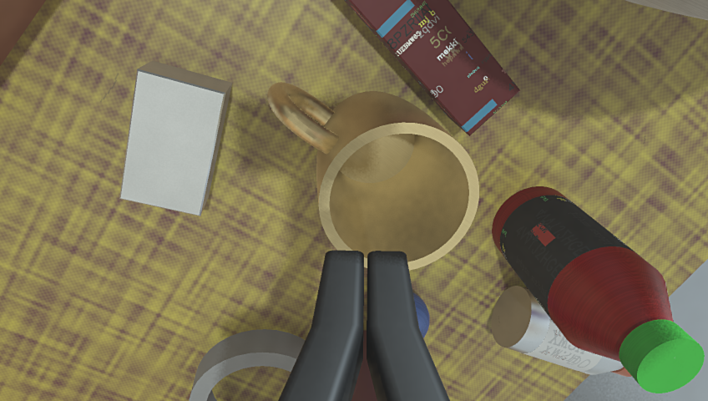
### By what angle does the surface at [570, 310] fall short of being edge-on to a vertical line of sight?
29°

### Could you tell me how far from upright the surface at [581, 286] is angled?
28°

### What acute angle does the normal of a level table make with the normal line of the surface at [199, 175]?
0°

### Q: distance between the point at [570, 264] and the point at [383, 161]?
4.7in

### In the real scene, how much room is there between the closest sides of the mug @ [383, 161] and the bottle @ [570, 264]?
2.5in

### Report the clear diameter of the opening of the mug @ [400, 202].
2.5in

